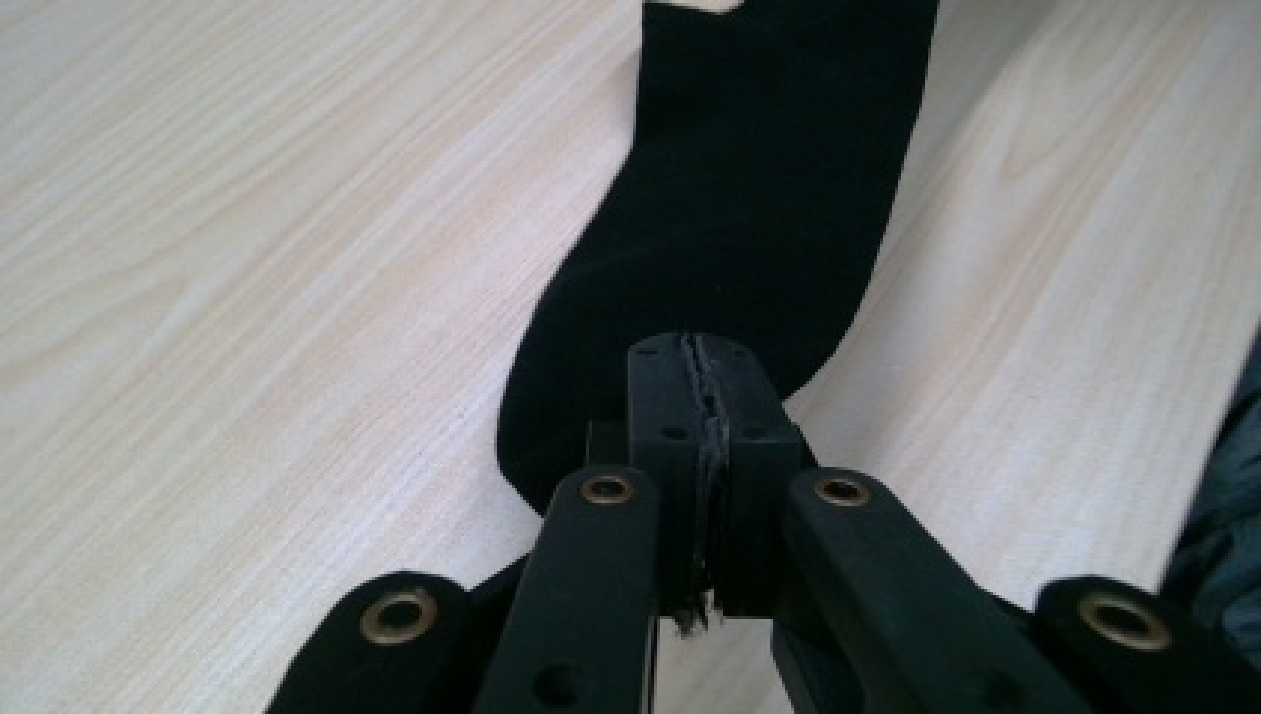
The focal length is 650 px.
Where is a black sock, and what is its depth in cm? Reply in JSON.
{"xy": [730, 245], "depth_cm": 17.0}
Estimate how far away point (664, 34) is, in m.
0.206
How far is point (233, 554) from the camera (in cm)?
14.6
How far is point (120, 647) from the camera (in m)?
0.138
